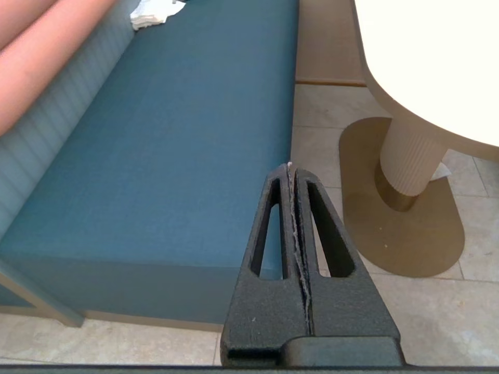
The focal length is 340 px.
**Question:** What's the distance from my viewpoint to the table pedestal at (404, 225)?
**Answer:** 1.110 m

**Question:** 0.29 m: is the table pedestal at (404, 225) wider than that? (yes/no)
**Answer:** Yes

